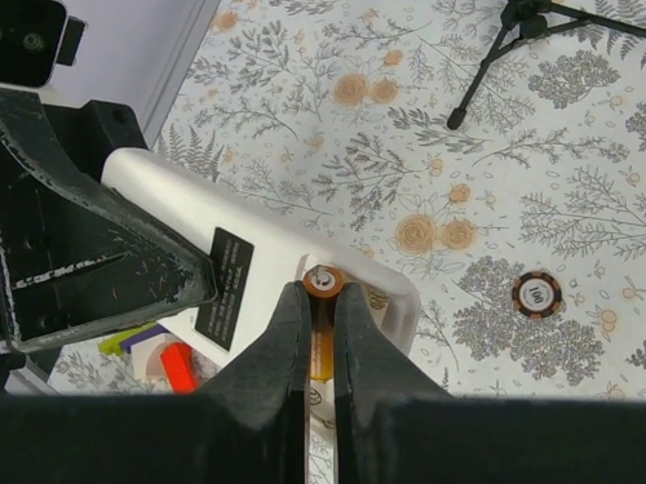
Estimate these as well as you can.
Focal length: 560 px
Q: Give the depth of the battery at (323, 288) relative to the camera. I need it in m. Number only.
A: 0.137
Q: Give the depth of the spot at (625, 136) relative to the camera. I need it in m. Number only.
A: 0.466
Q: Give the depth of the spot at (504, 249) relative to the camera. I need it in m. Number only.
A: 0.490
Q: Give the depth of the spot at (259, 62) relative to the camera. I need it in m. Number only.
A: 0.671
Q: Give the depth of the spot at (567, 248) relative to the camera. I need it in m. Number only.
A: 0.467
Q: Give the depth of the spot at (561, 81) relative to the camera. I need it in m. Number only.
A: 0.501
